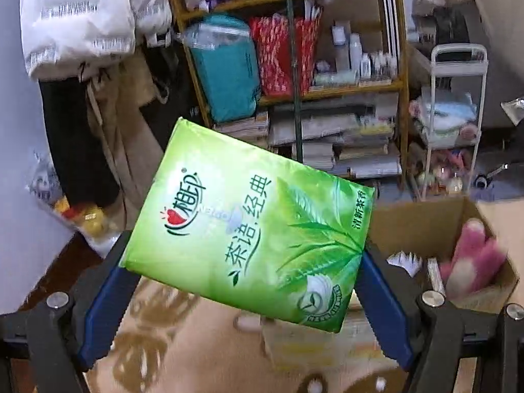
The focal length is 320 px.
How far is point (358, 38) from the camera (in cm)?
98.5
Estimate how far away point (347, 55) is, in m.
1.00
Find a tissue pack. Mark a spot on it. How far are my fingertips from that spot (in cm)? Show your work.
Where the fingertips would meet: at (244, 233), depth: about 13.1 cm
Tissue pack: at (252, 227), depth: about 9.3 cm
Ahead = object depth - fingertip depth = 9.3 - 13.1 = -3.8 cm
Right of the fingertips: about 0.3 cm
Down from the fingertips: about -1.2 cm
Straight-line distance = sqrt(ahead^2 + right^2 + down^2) = sqrt((-3.8)^2 + 0.3^2 + (-1.2)^2) = 4.0 cm
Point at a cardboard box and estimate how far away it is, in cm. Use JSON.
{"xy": [428, 222], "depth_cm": 32.9}
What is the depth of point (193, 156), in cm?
9.7
